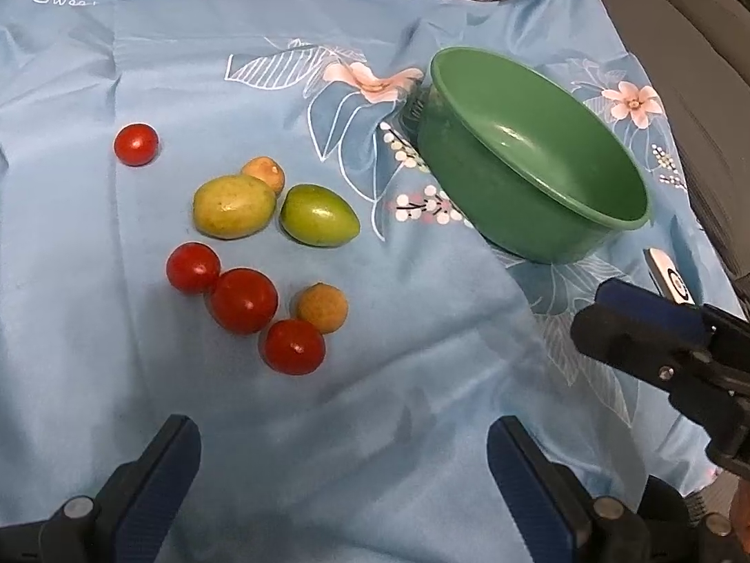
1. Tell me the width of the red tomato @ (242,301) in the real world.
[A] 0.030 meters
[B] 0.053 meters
A
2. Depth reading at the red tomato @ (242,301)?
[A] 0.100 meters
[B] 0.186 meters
B
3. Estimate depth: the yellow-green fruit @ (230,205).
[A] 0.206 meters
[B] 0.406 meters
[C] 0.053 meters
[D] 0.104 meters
A
